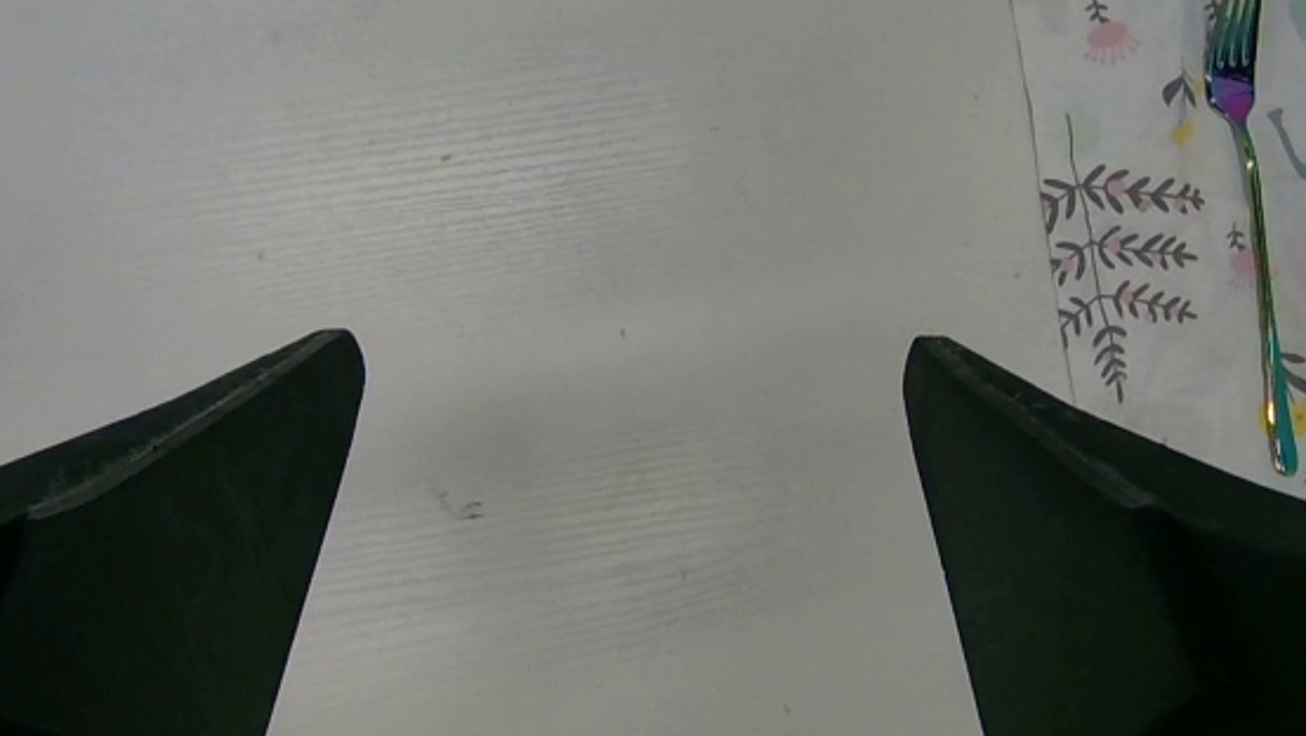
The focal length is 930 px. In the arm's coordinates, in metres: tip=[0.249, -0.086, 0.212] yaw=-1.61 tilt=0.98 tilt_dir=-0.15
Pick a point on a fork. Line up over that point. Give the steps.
Fork: at (1234, 31)
Going straight down, the gripper lands at: (563, 338)
Offset right in the image ~ 0.281 m
Offset up in the image ~ 0.131 m
Image right, in the arm's axes = (cos(yaw), sin(yaw)) = (cos(-1.61), sin(-1.61)) = (-0.039, -0.999)
Image up, in the arm's axes = (-sin(yaw), cos(yaw)) = (0.999, -0.039)
Move = offset right * image right + offset up * image up = 0.281 * (-0.039, -0.999) + 0.131 * (0.999, -0.039) = (0.120, -0.286) m
Target = tip + move = (0.249, -0.086) + (0.120, -0.286) = (0.369, -0.372) m
Distance to move = sqrt(0.120**2 + (-0.286)**2) = 0.310 m
Already lined up (within 0.02 m)? 0.310 >= 0.02, so no
